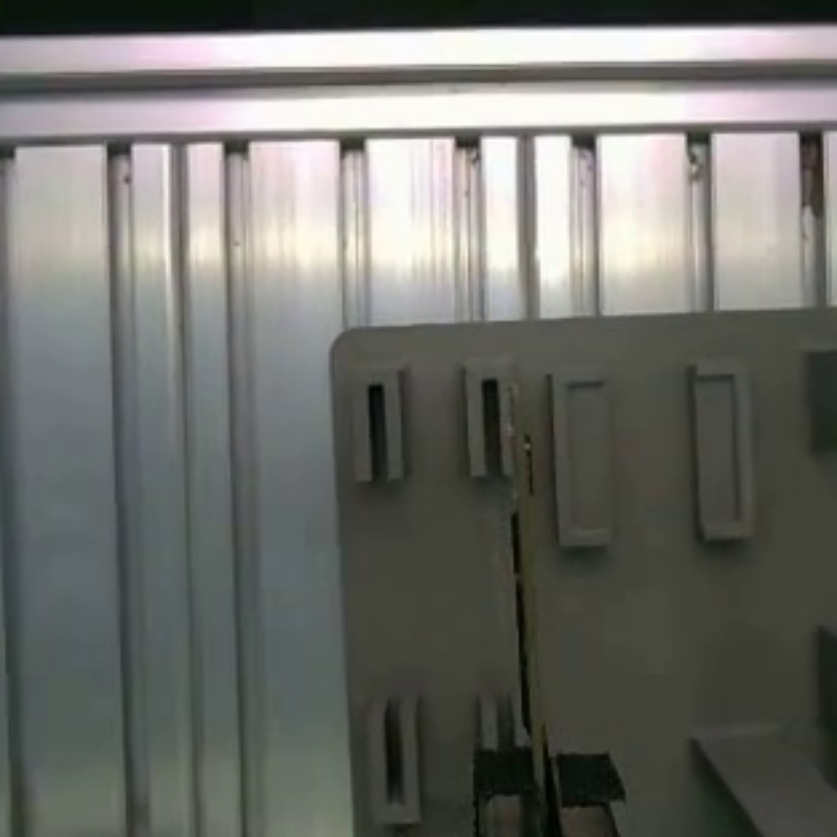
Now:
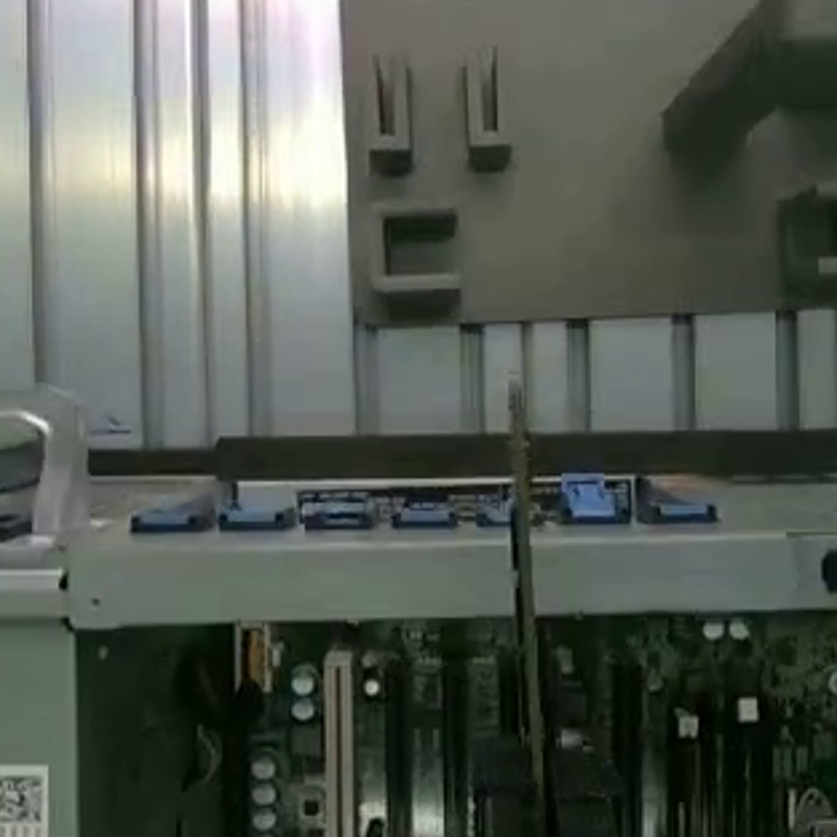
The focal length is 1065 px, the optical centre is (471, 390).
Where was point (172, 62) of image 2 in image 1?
[162, 684]
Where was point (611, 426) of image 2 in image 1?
out of view
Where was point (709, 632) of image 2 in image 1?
out of view
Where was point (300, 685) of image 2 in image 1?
out of view
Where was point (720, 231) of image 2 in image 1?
out of view
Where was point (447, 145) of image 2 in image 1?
[461, 787]
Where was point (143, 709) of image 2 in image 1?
out of view
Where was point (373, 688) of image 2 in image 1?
out of view
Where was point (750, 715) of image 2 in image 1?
out of view
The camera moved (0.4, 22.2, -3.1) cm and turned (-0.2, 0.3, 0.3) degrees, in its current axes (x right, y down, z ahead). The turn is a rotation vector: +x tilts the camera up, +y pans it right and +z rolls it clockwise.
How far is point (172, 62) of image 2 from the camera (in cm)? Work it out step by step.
Match in image 1: (162, 684)
Lens distortion: small
With the camera's turn undone = (162, 684) rotated by (0.2, -0.3, -0.3) degrees = (158, 682)
Shift in y = 682 - 62 = 620 px
Pixels from centre = 682 - 390 = 292 px
Depth = (focal length * move down - pixels from centre * move ahead) / shift = (1065 * 22.2 - 292 * (-3.1)) / 620 = (23643 - (-905.2)) / 620 = 24548.2 / 620 = 39.6 cm
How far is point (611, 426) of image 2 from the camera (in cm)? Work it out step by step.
Match in image 1: out of view, so can't triangulate
Estimated depth ≈ 39.7 cm
